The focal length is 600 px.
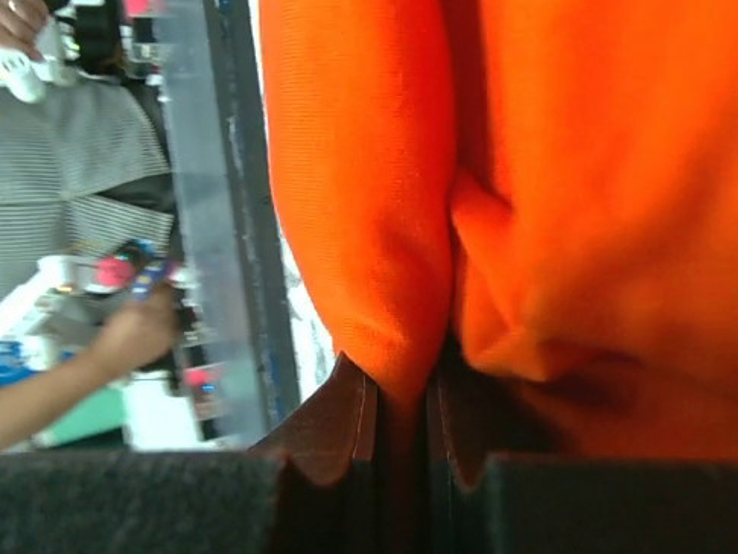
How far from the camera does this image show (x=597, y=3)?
8.5 centimetres

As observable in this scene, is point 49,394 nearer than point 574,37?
No

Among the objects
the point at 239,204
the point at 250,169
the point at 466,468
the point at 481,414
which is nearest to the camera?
the point at 466,468

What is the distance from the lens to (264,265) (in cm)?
35.2

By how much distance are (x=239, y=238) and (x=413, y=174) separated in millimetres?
321

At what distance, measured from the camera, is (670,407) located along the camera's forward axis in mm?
88

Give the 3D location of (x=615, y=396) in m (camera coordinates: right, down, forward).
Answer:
(0.039, 0.019, 0.093)

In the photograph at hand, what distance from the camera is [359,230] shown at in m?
0.104

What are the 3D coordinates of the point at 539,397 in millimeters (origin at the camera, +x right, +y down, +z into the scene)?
(29, 20, 99)

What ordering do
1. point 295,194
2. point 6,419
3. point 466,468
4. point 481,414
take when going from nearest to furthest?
point 466,468 → point 481,414 → point 295,194 → point 6,419

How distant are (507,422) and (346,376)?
0.113 ft

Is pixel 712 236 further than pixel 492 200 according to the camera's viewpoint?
No

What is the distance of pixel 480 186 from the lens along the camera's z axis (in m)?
0.110

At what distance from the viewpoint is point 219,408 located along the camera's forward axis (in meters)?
0.738

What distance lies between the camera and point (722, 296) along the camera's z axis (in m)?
0.080

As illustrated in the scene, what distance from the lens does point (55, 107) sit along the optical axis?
949mm

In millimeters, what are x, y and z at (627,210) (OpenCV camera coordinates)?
(38, -10, 86)

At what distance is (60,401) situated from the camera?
933 millimetres

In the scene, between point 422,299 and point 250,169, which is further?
point 250,169

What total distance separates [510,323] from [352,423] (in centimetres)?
3.0

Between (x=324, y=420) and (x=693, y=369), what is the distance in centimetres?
5.6

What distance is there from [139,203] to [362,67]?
38.51 inches
